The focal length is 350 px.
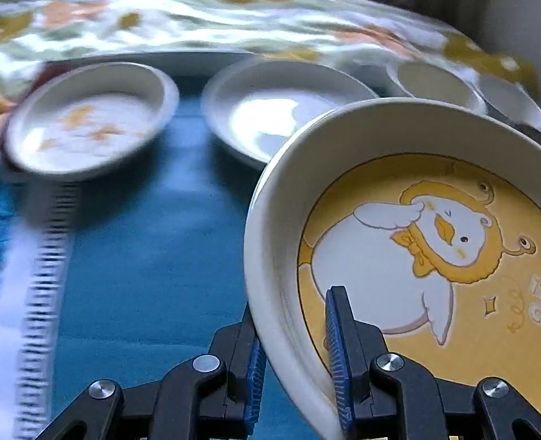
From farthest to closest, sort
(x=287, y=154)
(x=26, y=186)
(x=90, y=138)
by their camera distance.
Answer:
(x=90, y=138) → (x=26, y=186) → (x=287, y=154)

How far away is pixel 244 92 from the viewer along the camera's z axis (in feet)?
1.144

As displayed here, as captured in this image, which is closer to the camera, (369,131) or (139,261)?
(369,131)

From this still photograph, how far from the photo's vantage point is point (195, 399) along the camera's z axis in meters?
0.068

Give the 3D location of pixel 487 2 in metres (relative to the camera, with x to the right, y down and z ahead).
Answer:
(0.915, -0.935, 1.057)

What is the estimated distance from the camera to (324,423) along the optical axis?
0.250 feet

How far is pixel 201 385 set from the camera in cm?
7.3

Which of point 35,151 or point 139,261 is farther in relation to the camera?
point 35,151

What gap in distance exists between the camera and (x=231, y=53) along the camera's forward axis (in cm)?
36.1

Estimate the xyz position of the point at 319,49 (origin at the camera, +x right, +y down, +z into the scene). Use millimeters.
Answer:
(108, -392, 730)

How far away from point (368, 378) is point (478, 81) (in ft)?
1.451

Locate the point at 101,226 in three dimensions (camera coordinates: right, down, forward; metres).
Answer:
(-0.137, 0.006, 0.257)

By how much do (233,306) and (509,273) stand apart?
6.74 inches

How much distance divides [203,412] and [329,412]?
32mm

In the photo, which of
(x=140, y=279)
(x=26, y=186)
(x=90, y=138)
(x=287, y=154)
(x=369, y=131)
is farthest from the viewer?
(x=90, y=138)

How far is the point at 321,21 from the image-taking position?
0.898m

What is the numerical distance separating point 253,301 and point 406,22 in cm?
122.2

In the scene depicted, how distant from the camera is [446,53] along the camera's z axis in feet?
3.069

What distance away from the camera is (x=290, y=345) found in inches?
3.62

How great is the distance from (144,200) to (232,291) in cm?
10.8

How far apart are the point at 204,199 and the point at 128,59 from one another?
0.212m

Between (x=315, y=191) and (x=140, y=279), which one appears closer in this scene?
(x=315, y=191)

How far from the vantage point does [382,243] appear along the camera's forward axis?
5.62 inches
